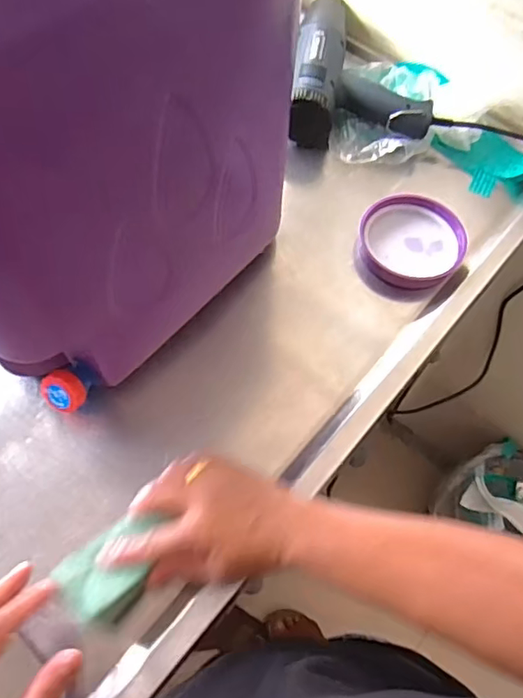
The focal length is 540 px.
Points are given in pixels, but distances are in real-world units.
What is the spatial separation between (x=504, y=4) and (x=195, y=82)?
0.497 meters

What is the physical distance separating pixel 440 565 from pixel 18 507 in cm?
35.6

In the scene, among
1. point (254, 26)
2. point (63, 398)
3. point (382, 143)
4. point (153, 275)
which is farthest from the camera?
point (382, 143)

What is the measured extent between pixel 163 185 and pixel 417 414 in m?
1.192

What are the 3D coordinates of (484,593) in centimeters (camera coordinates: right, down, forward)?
(13.7, 15.0, 33.0)

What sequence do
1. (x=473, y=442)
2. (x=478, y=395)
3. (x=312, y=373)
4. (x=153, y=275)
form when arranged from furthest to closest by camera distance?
(x=473, y=442)
(x=478, y=395)
(x=312, y=373)
(x=153, y=275)

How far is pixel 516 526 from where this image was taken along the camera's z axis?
1034 mm

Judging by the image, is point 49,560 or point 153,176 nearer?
point 153,176

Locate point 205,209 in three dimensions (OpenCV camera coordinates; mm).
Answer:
(-44, -109, 428)

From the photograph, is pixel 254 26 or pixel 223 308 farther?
pixel 223 308

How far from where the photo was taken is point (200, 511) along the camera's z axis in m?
0.417

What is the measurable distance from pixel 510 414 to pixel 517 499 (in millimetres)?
169

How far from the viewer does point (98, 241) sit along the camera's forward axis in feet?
1.161

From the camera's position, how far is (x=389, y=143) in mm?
651

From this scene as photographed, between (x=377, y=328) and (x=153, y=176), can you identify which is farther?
(x=377, y=328)

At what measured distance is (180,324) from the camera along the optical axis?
0.552m

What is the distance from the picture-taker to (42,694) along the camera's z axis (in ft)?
1.152

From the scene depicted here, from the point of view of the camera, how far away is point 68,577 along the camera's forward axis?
1.408 feet

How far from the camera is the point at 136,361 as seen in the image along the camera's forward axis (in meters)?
0.523

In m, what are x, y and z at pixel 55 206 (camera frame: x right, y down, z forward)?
(-0.117, -0.081, 0.311)

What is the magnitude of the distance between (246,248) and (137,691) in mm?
389

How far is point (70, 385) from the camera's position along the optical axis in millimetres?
476

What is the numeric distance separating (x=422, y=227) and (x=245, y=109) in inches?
12.22
